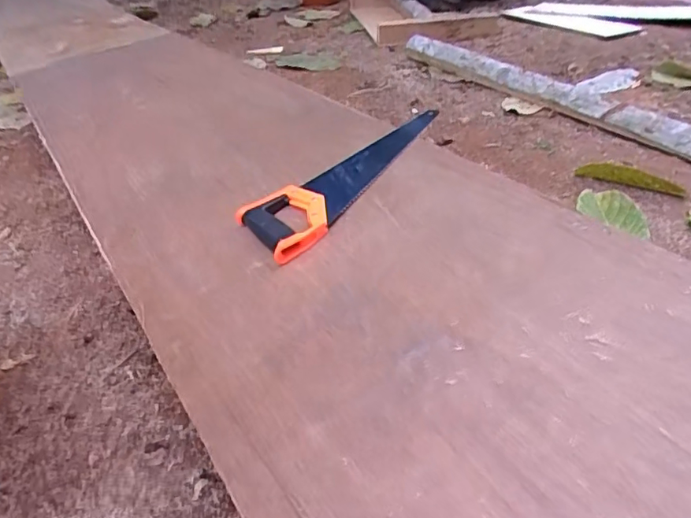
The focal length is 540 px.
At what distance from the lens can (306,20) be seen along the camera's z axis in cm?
189.7

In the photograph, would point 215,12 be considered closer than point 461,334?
No

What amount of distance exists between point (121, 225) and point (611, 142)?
2.867 ft

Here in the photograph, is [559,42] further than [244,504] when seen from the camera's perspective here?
Yes

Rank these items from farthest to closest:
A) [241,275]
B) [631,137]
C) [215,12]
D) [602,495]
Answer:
[215,12], [631,137], [241,275], [602,495]

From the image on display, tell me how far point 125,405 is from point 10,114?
3.764 feet

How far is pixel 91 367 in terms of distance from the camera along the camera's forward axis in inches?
25.12

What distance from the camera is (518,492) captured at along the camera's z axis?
0.409 metres

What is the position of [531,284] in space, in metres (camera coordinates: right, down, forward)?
(0.193, 0.027, 0.567)

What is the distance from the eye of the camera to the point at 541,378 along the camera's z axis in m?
0.476

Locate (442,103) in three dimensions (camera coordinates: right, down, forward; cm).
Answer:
(21.6, -34.8, 121.8)

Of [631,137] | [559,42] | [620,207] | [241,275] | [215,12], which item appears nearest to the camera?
[241,275]

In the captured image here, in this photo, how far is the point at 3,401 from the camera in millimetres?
602

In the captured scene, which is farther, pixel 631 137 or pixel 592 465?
pixel 631 137

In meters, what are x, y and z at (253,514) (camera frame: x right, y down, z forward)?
(-0.073, 0.203, 0.427)

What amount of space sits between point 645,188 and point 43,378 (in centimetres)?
91.1

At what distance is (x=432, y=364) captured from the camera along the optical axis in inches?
19.68

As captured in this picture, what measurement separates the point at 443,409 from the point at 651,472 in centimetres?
15.6

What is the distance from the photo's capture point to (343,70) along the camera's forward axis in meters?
1.441

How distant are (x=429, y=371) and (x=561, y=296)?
0.520ft

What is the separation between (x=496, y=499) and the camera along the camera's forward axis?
40.7cm

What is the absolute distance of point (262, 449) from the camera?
461 millimetres

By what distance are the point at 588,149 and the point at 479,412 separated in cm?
73.4
